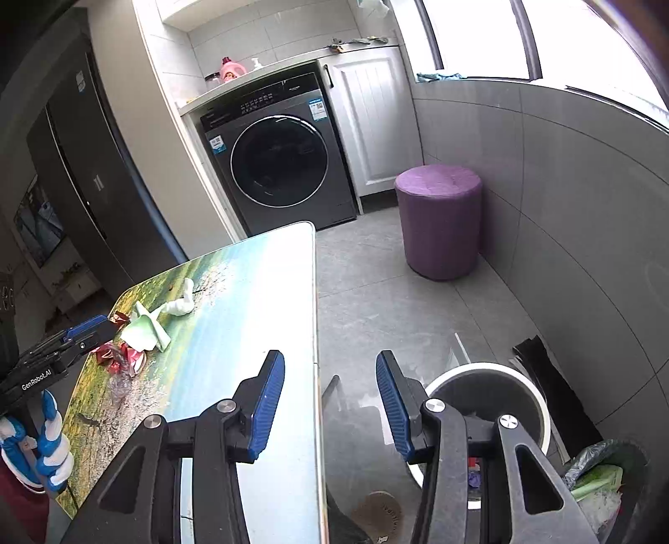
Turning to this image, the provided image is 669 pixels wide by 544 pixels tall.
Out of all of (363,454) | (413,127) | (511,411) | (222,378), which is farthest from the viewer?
(413,127)

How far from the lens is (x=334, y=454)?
0.566 metres

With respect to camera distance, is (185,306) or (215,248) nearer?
(185,306)

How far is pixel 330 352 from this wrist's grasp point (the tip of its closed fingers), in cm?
69.7

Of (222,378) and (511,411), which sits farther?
(511,411)

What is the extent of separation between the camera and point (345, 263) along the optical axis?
3.673 feet

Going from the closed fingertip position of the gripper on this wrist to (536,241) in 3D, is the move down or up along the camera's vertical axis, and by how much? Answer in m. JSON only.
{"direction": "up", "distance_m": 0.178}

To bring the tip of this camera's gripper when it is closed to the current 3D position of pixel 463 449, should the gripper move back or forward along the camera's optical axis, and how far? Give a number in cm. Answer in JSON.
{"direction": "back", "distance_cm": 7.4}

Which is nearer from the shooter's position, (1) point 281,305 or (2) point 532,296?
(1) point 281,305

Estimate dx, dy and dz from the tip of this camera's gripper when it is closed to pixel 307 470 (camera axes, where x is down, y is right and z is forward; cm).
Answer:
(10.8, -2.0, 4.2)

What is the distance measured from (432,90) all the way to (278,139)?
72.7cm

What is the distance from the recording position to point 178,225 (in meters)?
1.195

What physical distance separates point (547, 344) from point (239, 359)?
828 mm

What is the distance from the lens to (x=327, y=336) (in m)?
0.858

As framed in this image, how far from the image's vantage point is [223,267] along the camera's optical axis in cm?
44.4

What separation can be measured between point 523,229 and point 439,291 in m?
0.375

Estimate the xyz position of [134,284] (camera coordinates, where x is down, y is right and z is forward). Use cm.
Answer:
(-5.2, -140.6, 146.2)

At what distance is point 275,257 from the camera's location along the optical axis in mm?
409

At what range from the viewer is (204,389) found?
257 millimetres

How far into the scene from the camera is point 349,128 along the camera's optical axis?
1.065m

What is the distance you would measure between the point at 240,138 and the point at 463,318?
47.42 inches

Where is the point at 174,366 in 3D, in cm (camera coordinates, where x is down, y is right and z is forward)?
(10.3, -21.5, 29.7)

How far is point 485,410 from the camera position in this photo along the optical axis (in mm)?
421

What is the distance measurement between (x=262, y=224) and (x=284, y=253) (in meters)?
1.009

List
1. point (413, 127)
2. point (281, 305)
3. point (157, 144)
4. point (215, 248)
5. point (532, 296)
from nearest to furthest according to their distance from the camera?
1. point (281, 305)
2. point (532, 296)
3. point (157, 144)
4. point (413, 127)
5. point (215, 248)

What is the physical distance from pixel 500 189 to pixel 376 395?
738 mm

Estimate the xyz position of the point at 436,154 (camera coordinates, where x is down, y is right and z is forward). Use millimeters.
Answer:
(-637, 493, 999)
